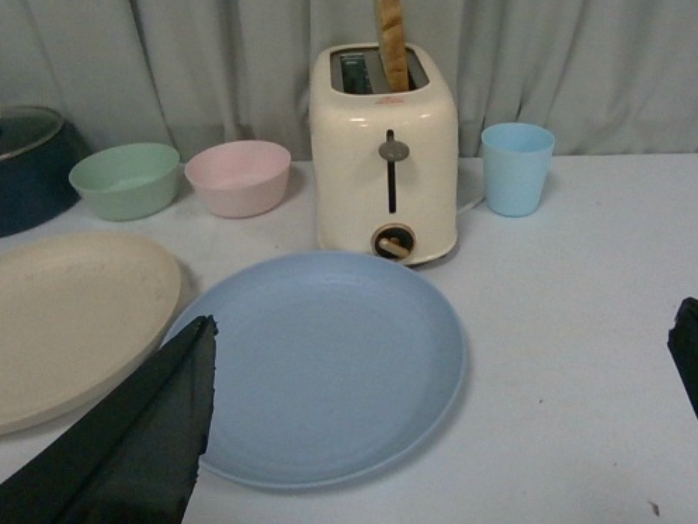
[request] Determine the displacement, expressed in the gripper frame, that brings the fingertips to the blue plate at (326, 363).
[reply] Left by 1.8 in, then down by 10.1 in, then forward by 9.0 in.
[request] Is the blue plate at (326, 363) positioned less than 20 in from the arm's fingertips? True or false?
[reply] True.
